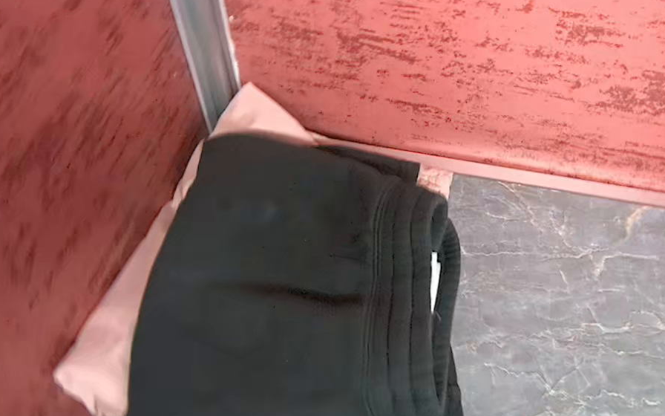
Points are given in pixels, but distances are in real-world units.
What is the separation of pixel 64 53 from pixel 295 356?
24.3 centimetres

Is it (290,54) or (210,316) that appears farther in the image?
(290,54)

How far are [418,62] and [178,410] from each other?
352 millimetres

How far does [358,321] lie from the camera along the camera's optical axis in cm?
35.6

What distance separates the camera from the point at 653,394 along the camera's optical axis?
1.332 feet

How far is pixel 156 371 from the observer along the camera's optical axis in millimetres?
373

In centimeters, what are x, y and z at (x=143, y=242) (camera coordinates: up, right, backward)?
(-2.8, -16.7, -48.7)

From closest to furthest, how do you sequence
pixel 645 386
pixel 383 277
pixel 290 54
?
pixel 383 277, pixel 645 386, pixel 290 54

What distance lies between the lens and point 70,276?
405 mm

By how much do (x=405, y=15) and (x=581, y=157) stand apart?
10.11 inches

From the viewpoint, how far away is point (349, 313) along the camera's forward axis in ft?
1.181

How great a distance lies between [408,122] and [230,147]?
0.207 metres

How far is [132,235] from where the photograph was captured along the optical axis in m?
0.479

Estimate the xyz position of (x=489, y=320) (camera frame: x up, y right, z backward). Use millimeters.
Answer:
(-97, 147, -452)

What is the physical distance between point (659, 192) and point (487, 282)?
243 mm

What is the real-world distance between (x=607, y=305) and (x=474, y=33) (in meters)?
0.274

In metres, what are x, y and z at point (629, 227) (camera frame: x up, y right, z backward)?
(-0.020, 0.320, -0.500)

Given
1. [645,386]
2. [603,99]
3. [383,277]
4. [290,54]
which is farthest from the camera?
[290,54]

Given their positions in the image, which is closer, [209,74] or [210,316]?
[210,316]

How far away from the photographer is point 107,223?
0.442 meters

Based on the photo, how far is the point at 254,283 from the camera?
39.2 cm

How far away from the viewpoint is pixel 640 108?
0.464 meters

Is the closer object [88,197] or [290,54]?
[88,197]
